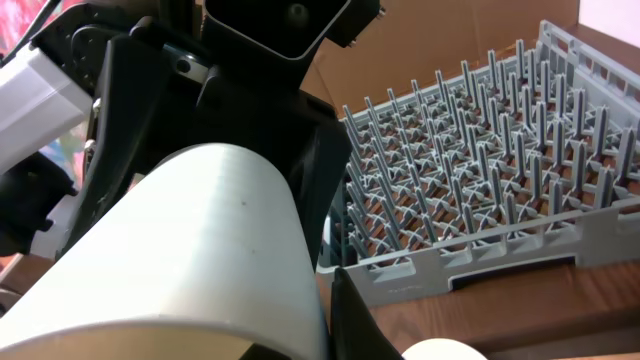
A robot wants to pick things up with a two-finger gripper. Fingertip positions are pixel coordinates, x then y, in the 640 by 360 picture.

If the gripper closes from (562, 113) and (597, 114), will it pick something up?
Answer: Yes

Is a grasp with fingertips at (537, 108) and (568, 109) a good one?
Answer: No

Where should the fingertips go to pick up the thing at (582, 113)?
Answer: [[565, 115], [593, 113]]

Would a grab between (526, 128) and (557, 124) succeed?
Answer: No

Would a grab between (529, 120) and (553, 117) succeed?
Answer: Yes

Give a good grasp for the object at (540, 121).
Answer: [[527, 120], [555, 117]]

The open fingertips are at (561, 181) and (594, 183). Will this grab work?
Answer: No

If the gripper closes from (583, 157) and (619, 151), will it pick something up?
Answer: No

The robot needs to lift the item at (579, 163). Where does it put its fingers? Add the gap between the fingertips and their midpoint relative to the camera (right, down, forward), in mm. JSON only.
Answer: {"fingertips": [[563, 162], [596, 163]], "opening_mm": 34, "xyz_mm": [353, -21, 432]}

